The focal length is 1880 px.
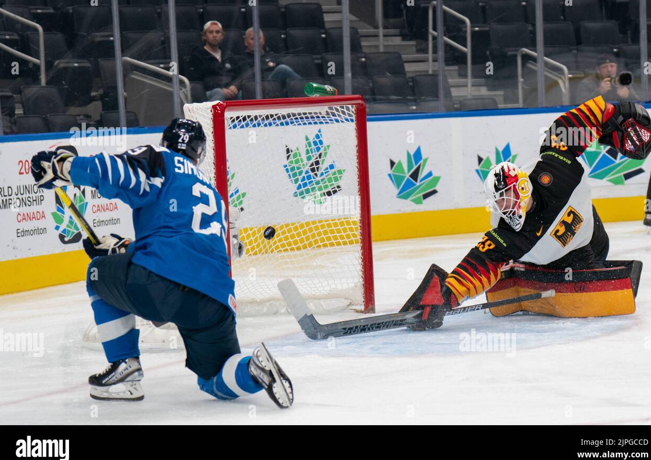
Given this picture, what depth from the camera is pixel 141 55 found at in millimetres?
12591

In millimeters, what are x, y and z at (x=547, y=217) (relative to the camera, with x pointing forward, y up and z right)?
(7649, 50, 902)

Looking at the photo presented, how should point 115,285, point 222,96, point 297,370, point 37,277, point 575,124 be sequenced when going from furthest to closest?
point 222,96 → point 37,277 → point 575,124 → point 297,370 → point 115,285

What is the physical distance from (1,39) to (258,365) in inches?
245

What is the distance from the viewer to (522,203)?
7.47 metres

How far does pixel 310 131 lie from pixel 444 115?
349 centimetres

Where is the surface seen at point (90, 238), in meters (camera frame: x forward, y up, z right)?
(6.12, -0.03, -0.76)

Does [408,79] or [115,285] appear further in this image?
[408,79]

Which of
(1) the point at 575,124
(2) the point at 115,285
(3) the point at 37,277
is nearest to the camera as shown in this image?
(2) the point at 115,285

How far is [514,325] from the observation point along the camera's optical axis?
310 inches

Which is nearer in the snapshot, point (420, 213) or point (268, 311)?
point (268, 311)

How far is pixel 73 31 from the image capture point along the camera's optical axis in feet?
39.7

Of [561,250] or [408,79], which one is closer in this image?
[561,250]

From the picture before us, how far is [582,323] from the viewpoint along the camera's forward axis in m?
7.73

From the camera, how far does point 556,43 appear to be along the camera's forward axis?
1487cm

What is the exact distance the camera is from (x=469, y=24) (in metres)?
14.7

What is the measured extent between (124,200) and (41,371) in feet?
5.29

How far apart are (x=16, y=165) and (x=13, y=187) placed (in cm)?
13

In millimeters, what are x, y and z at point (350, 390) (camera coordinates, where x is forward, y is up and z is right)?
(6070, -518, 82)

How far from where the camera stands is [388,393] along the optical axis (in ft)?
19.6

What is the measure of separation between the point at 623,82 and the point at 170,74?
4.88 meters

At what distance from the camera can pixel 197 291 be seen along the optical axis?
5.54m

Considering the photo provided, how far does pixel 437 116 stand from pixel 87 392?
7.67 metres
